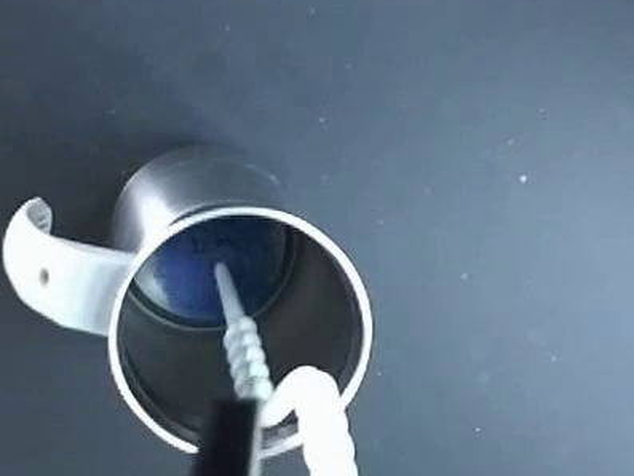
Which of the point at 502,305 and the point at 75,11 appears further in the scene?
the point at 502,305

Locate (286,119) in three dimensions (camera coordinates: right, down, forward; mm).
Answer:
(-15, -59, 598)

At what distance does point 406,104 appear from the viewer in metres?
0.61

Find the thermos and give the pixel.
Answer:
[194,182]

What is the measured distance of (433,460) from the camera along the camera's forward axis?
636mm

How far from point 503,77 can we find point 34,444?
0.31 metres

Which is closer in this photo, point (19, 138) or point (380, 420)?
point (19, 138)

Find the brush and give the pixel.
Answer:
(243, 355)

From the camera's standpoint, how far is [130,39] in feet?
1.91

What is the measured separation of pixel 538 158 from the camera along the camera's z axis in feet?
2.04

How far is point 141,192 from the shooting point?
0.55 m

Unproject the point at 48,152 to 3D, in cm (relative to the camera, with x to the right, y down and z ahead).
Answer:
(-13.2, -4.2, 58.3)

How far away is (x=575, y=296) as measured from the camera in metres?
0.64

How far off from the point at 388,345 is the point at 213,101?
0.16 m

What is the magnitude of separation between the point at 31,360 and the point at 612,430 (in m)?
0.32

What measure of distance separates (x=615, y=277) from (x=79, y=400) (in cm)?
29.4

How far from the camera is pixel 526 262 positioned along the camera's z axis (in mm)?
628

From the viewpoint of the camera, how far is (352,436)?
2.047 feet
